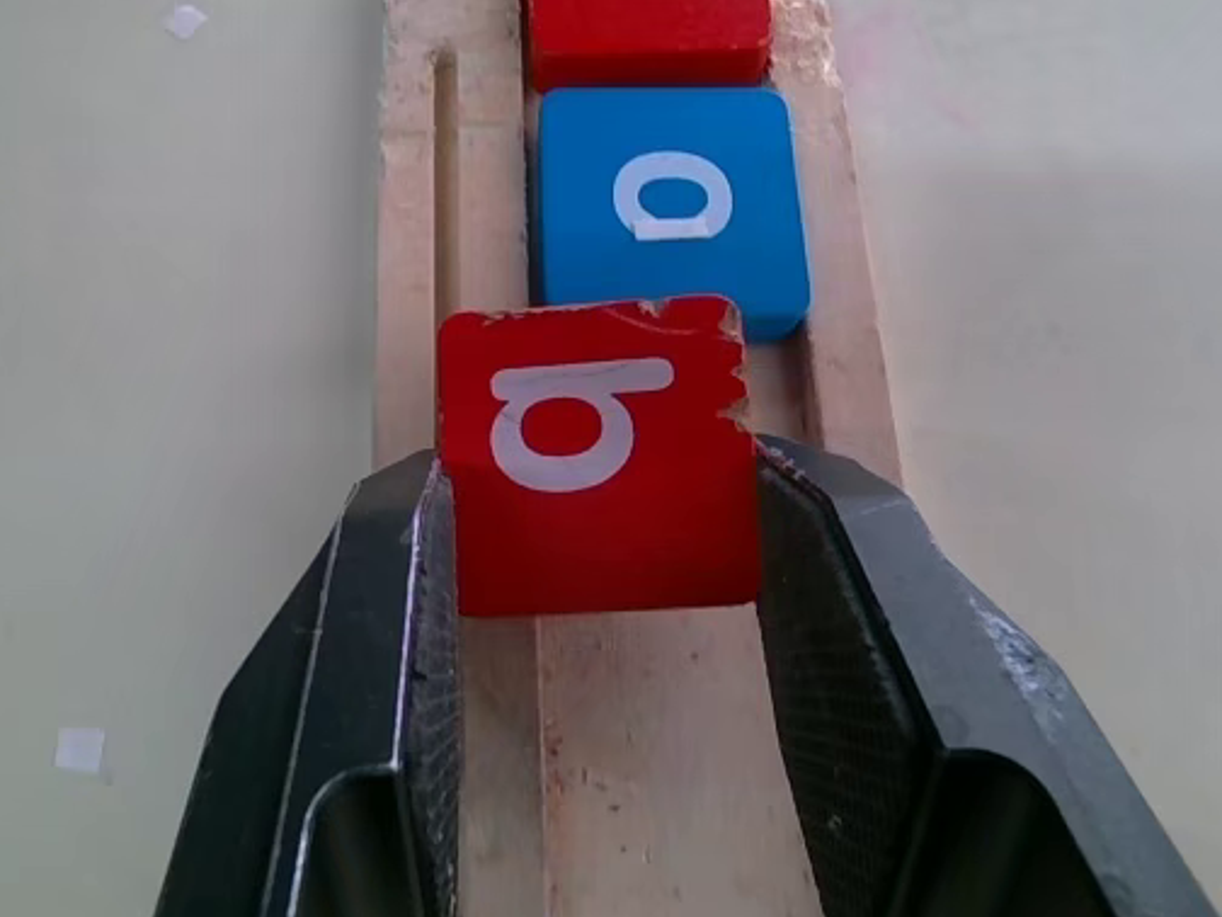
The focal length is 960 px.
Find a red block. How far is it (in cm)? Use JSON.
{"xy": [597, 447], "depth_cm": 9.5}
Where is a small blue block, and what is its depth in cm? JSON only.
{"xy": [665, 185], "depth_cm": 11.4}
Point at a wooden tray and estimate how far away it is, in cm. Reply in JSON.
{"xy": [634, 864], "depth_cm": 9.5}
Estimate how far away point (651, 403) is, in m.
0.095
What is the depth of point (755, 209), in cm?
11.3
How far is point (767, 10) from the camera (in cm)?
12.3
